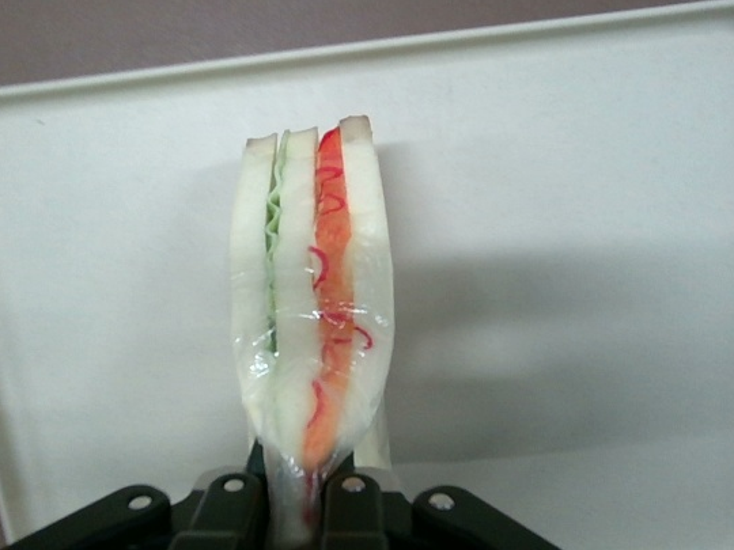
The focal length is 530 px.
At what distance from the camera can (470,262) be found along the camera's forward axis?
9.30 inches

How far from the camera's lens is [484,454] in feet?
0.832

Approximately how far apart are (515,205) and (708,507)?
178 mm

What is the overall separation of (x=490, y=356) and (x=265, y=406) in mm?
140

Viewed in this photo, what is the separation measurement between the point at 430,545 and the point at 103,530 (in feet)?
0.209

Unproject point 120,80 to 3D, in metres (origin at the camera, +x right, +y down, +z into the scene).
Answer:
(-0.106, -0.083, 0.221)

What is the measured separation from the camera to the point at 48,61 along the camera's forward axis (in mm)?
222

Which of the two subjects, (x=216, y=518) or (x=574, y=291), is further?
(x=574, y=291)

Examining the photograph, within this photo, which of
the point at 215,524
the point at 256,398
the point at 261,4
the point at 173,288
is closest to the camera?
the point at 215,524

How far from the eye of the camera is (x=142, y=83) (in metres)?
0.222

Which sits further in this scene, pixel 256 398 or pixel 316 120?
pixel 316 120

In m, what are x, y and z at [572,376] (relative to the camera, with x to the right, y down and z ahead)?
(0.095, 0.047, 0.247)

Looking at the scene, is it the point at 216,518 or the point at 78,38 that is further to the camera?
the point at 78,38

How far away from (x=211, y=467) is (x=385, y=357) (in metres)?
0.163

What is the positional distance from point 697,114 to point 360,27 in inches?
5.80

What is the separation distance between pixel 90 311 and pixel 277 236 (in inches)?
5.69

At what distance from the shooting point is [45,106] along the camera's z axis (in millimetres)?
224

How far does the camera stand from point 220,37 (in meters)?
0.221

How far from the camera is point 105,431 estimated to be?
0.827 ft

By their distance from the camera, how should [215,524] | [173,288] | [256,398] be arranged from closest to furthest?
[215,524] < [256,398] < [173,288]

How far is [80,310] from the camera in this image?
0.241 meters

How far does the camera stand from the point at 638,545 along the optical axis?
26.4 cm

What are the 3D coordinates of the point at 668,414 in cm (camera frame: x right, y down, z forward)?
(14.2, 6.6, 25.2)
